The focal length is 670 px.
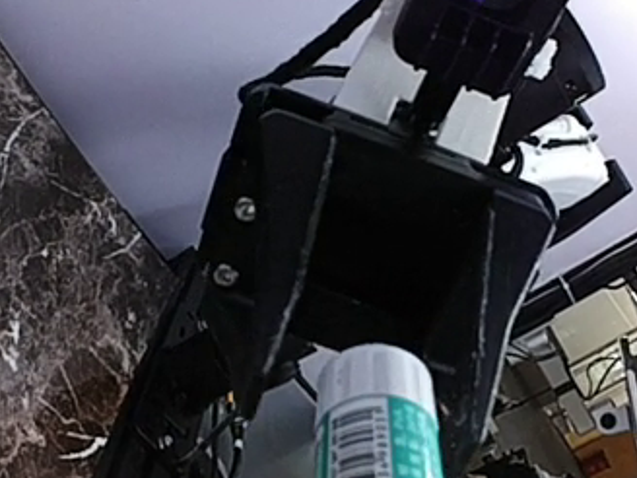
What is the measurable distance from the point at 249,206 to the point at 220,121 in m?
0.565

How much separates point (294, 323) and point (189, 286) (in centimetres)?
54.4

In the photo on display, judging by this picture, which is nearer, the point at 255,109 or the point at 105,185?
the point at 255,109

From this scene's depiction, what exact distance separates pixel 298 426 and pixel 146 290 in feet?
0.875

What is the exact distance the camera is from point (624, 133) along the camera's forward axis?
27.99 inches

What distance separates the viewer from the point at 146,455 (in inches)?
20.35

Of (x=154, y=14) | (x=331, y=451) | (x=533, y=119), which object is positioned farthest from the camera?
(x=154, y=14)

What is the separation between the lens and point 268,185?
16.0 cm

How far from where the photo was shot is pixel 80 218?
2.014 ft

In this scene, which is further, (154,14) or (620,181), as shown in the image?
(154,14)

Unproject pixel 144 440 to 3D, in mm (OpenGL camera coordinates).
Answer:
(-144, -163, -517)

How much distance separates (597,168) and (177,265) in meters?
0.469

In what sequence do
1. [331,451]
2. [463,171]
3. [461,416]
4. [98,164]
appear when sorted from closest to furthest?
[331,451], [461,416], [463,171], [98,164]

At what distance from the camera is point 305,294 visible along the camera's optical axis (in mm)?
205

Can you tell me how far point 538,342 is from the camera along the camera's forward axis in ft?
2.698

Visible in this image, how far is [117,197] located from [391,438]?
709mm

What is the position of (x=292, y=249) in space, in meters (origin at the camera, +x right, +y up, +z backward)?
(-0.006, -0.002, -0.148)

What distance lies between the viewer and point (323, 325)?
20.4 centimetres

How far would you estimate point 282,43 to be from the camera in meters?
0.690

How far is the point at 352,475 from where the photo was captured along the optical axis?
101mm

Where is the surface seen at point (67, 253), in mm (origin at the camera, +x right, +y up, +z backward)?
(-224, -13, -567)

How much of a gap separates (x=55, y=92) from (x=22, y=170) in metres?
0.191

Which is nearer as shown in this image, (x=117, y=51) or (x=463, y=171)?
(x=463, y=171)
